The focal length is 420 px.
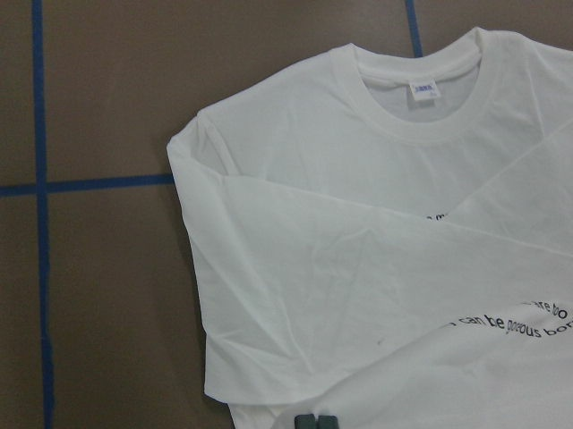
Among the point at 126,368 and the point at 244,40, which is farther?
the point at 244,40

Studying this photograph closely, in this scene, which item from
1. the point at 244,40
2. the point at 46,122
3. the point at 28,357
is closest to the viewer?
the point at 28,357

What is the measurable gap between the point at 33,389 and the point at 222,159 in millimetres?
271

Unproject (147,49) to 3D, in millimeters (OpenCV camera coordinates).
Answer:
(-147, -176, 437)

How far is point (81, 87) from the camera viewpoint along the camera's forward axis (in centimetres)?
42.3

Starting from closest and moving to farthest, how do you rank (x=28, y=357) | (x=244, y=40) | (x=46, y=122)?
(x=28, y=357) < (x=46, y=122) < (x=244, y=40)

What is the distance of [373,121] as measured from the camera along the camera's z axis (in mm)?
435

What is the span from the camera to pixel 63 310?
15.21 inches

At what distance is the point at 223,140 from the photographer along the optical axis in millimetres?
417

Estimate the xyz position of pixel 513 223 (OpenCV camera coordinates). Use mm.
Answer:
(230, 7, 423)

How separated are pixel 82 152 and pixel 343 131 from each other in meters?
0.26

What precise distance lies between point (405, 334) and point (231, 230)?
190 mm

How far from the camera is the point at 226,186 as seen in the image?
403 mm

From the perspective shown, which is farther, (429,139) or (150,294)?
(429,139)

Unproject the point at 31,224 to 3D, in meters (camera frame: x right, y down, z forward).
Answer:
(-0.242, 0.007, 0.395)

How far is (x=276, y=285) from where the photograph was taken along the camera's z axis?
0.39 m

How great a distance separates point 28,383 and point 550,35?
2.155 ft

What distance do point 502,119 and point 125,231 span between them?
406mm

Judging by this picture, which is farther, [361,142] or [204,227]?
[361,142]

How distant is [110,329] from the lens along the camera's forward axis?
0.39m

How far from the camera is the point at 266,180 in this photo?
40.9cm

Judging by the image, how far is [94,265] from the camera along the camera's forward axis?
0.40 m

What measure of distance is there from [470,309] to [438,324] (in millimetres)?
36
